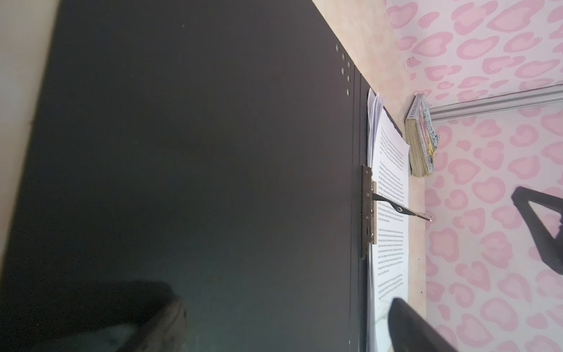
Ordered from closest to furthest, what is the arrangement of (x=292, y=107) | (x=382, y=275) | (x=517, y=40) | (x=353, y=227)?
(x=292, y=107)
(x=353, y=227)
(x=382, y=275)
(x=517, y=40)

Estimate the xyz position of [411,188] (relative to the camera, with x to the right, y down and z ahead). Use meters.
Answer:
(0.293, 0.027, 0.534)

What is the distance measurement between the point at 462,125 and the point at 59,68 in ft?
3.010

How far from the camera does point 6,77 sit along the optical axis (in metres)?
0.065

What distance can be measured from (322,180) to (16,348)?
0.581ft

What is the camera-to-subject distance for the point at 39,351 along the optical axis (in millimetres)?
68

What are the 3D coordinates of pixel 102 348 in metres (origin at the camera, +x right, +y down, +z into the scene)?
(-0.059, 0.053, 0.079)

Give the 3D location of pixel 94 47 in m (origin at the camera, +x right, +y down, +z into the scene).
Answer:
(-0.062, -0.040, 0.081)

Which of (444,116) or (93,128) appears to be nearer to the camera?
(93,128)

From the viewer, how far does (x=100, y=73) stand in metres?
0.082

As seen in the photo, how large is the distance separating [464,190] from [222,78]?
32.14 inches

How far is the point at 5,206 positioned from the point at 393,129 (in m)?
0.449

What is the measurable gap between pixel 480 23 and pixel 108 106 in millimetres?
644

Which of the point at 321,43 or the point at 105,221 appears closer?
the point at 105,221

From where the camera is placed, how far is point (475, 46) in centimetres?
51.3

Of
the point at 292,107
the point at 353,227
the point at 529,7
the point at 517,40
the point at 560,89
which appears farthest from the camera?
the point at 560,89

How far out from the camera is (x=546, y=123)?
62.1 cm

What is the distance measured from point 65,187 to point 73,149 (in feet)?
0.036

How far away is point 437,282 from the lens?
2.271ft

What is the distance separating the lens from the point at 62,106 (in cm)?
7.4

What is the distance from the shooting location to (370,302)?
27.5 cm

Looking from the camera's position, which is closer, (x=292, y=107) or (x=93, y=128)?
(x=93, y=128)

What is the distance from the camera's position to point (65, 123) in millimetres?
74
